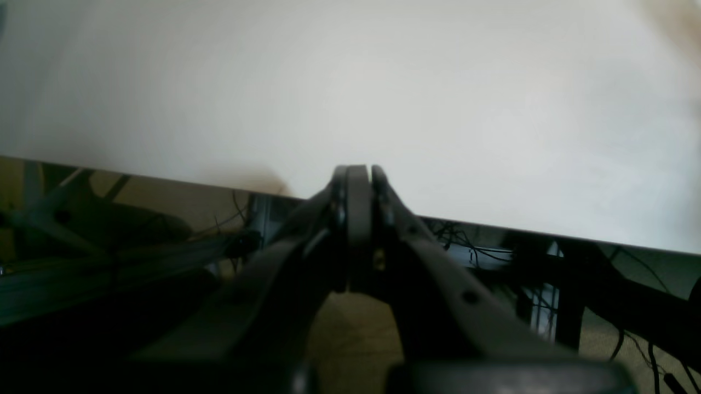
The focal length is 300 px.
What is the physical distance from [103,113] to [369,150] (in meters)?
0.188

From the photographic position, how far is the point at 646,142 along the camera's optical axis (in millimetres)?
136

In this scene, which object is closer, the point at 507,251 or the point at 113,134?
the point at 113,134

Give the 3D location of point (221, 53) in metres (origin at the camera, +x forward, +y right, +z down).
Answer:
(0.186, -0.085, -0.092)

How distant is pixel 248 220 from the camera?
0.940 meters

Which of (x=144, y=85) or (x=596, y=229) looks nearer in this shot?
(x=596, y=229)

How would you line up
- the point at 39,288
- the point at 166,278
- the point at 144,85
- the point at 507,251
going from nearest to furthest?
the point at 144,85
the point at 39,288
the point at 166,278
the point at 507,251

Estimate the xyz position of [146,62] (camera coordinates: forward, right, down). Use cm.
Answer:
(19.8, -14.1, -9.3)

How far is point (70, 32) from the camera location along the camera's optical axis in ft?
0.701

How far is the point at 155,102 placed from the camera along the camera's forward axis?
0.194 meters

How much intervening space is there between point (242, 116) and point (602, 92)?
191 millimetres

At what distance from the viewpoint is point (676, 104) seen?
0.135 meters

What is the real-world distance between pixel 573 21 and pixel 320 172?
0.149 metres

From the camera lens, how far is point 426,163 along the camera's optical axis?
156 mm

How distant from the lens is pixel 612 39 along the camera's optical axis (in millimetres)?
141

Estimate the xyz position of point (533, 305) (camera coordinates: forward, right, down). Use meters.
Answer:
(0.775, 0.464, 0.278)

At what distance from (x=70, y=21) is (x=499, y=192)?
31.7 cm

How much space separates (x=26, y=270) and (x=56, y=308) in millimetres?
62

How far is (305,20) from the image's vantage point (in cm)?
17.6

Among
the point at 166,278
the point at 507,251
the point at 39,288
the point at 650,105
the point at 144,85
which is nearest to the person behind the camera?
the point at 650,105

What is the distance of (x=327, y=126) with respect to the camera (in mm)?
169

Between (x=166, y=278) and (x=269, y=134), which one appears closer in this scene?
(x=269, y=134)

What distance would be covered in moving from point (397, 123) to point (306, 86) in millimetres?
58
